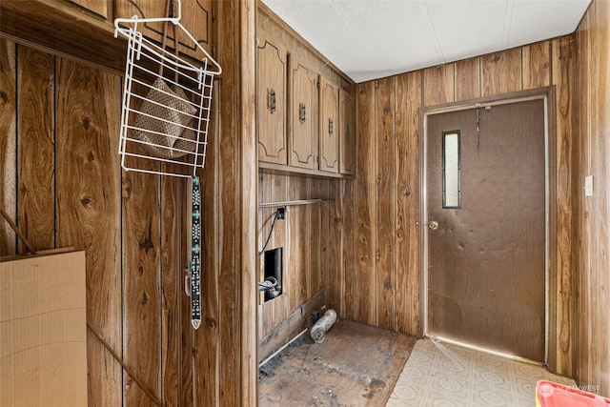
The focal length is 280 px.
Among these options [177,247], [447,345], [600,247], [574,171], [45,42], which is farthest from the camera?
[447,345]

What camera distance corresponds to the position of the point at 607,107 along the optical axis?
1.41 meters

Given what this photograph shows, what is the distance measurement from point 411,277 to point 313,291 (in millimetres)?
897

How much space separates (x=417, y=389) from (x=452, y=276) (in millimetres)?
952

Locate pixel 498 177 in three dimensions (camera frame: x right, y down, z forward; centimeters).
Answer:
(150, -20, 220)

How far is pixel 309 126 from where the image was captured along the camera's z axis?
2.04m

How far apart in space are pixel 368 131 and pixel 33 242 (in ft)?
8.16

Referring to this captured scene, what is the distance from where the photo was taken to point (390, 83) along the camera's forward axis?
2.61 m

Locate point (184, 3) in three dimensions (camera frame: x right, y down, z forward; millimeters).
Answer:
(-389, -647, 917)

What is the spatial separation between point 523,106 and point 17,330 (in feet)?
9.66

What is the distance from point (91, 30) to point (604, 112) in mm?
2197

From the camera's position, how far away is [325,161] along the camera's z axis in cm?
222

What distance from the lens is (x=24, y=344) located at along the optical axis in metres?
0.74

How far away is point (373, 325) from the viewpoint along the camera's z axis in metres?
2.73

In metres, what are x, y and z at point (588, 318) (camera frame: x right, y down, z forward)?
(1.68, 0.68, 1.68)

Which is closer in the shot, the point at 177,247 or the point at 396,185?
the point at 177,247

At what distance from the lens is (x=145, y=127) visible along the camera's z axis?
0.86m

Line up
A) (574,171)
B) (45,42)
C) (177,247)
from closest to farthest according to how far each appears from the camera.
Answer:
(45,42) → (177,247) → (574,171)

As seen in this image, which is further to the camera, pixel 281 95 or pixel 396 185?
pixel 396 185

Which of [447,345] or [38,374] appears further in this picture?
[447,345]

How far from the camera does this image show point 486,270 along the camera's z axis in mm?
2260

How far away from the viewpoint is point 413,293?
2.54m

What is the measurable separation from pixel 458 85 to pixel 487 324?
1941mm
